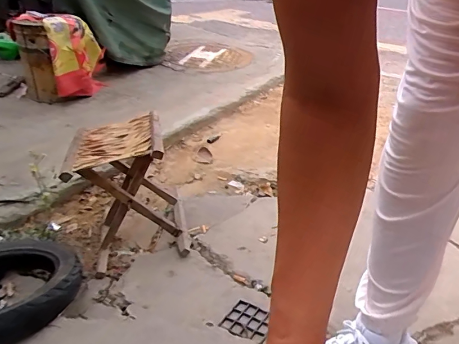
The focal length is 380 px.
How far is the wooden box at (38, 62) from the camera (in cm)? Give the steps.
Opposite edges: (27, 22), (44, 102)
Actual size ≈ 33.8 cm
Size in the image = √((44 − 27)² + (102 − 22)²) = 82 px
Distance = focal length × actual size ÷ size in the image = 380 × 33.8 ÷ 82 = 156.6 cm
